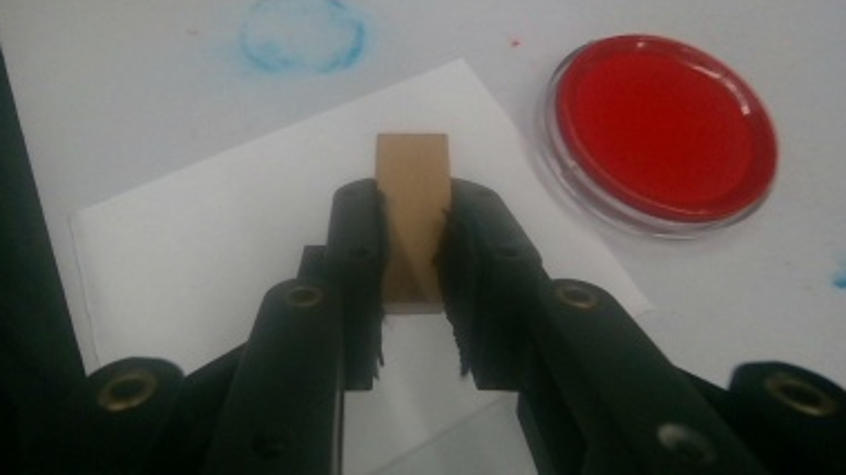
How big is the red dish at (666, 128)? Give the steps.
True span ≈ 7.7 cm
Opposite edges: (556, 133), (775, 133)
Span in pixels = 775 − 556 = 219 px
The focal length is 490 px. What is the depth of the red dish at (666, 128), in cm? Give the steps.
Distance = focal length × true span ÷ span in pixels = 490 × 7.7 ÷ 219 = 17.2 cm
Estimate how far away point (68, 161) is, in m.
0.164
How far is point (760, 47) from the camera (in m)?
0.203
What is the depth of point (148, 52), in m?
0.185
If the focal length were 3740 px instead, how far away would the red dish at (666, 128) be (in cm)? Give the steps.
Distance = focal length × true span ÷ span in pixels = 3740 × 7.7 ÷ 219 = 131.5 cm
